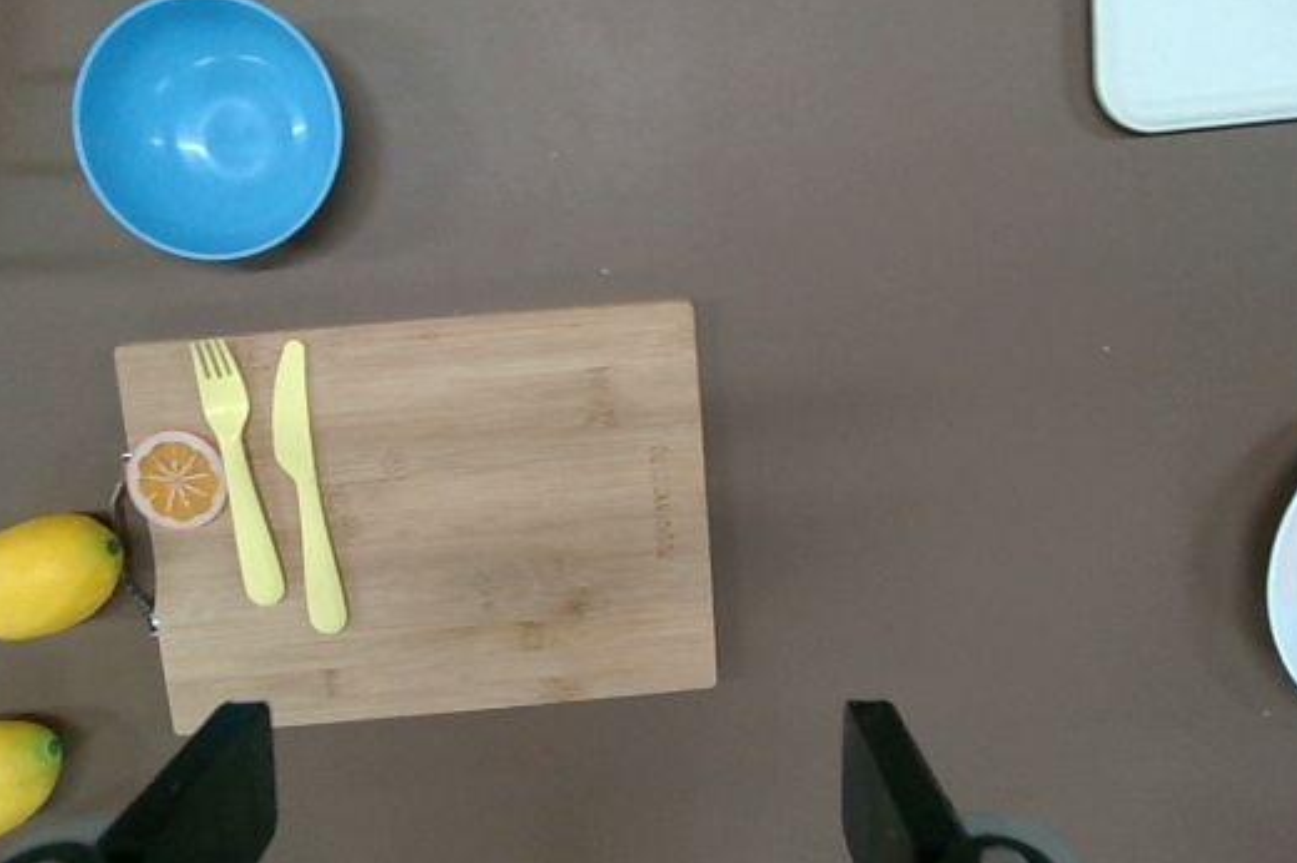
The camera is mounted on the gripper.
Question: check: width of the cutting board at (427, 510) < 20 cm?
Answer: No.

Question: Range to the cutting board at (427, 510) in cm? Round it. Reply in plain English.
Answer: It's roughly 56 cm from the lens.

